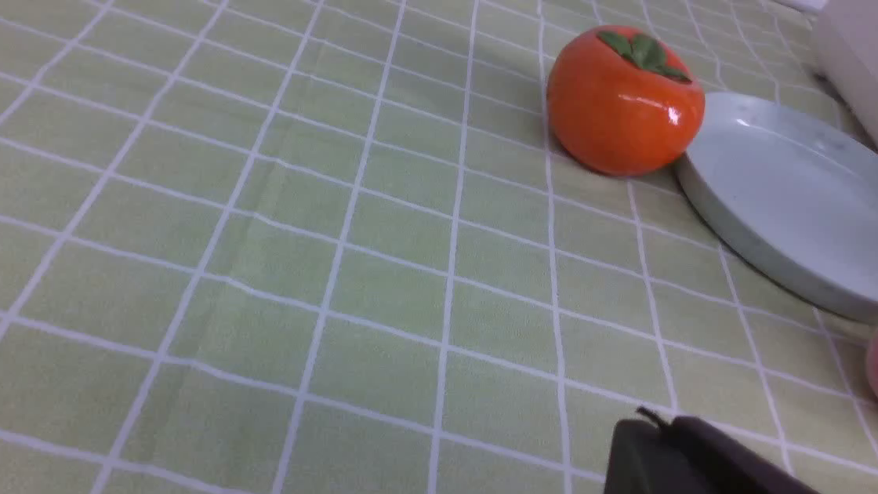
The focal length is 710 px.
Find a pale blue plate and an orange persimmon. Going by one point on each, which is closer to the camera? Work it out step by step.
Pale blue plate: at (788, 195), depth ≈ 41.3 cm
Orange persimmon: at (624, 98), depth ≈ 33.8 cm
Comparison: 33.8 < 41.3
Answer: orange persimmon
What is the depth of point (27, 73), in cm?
29.4
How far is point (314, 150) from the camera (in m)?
0.318
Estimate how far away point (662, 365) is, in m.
0.290
